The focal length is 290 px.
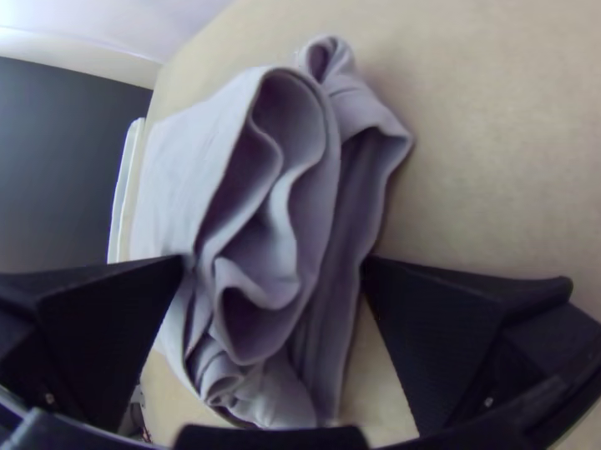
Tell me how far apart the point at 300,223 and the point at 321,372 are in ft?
0.212

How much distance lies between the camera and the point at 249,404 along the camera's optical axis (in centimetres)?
9.7

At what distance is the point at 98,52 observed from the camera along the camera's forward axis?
72.6 cm

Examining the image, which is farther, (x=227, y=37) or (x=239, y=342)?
(x=227, y=37)

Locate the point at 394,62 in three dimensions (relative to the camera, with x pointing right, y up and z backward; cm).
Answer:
(4.4, 7.0, -10.8)

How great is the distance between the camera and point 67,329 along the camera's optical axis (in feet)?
0.141

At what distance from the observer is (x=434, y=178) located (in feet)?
0.315

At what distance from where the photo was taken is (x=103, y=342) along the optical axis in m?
0.055

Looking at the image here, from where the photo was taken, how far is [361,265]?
10.6 cm

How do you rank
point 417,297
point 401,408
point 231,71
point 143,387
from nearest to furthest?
point 417,297 < point 401,408 < point 231,71 < point 143,387

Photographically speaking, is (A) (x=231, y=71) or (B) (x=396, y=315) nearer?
(B) (x=396, y=315)

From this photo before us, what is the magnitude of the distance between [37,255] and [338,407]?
62.11 inches

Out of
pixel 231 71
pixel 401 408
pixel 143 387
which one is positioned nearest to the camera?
pixel 401 408

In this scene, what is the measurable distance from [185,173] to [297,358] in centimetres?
8.5

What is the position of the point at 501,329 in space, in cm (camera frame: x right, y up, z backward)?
(4.0, -2.2, -4.3)

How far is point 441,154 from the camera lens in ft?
0.308

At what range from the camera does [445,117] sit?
9.2cm

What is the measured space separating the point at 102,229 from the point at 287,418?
1.494 m

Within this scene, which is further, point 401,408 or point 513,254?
point 401,408

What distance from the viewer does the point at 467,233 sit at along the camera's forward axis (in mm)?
86

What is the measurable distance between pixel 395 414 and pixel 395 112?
12.4cm

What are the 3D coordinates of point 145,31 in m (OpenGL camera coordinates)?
(-0.427, 0.536, -0.578)

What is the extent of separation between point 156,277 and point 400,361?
8.1cm
